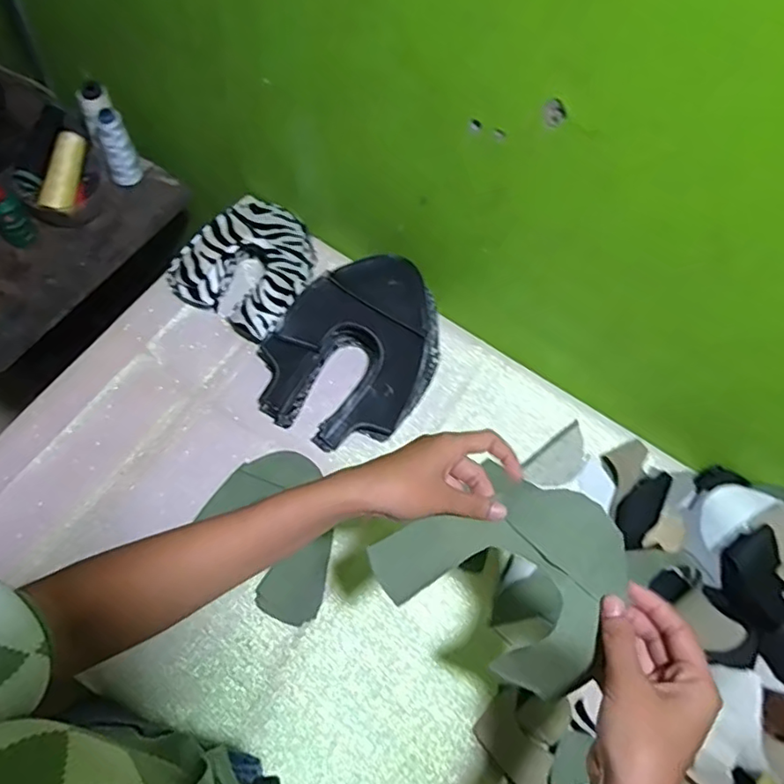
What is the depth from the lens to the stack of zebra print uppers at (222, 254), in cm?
77.5
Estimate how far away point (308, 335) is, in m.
0.67
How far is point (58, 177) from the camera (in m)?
0.79
